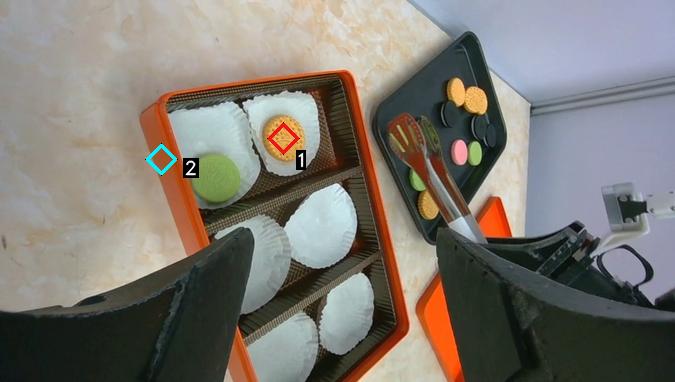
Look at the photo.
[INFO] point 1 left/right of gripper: Left
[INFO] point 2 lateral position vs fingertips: 14.3 cm left
